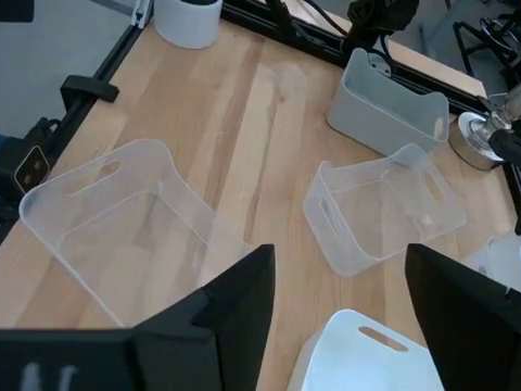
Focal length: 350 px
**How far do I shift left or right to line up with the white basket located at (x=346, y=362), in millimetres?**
Something like 33 mm to the right.

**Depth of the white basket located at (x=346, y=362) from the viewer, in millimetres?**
Somewhere near 383 mm.

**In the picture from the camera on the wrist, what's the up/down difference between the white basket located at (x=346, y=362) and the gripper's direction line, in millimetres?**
248 mm down relative to the gripper axis.

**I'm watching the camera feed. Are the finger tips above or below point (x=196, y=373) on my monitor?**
In the shot, the finger tips are above point (x=196, y=373).

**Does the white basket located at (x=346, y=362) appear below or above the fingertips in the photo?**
In the photo, the white basket located at (x=346, y=362) is below the fingertips.

